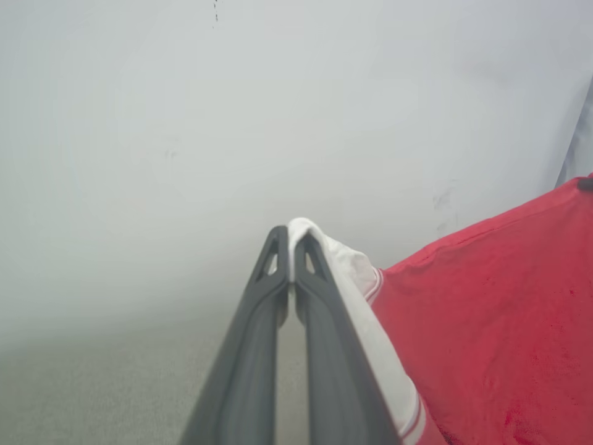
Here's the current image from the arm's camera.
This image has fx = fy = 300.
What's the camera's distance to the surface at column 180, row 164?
0.595 m
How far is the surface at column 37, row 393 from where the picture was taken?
0.375 m
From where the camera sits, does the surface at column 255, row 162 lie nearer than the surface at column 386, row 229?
Yes
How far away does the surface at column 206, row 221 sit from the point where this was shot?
0.652 m
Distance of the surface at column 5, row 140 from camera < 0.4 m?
No
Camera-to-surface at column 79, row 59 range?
0.486 m
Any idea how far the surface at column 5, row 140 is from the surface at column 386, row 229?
0.816 m
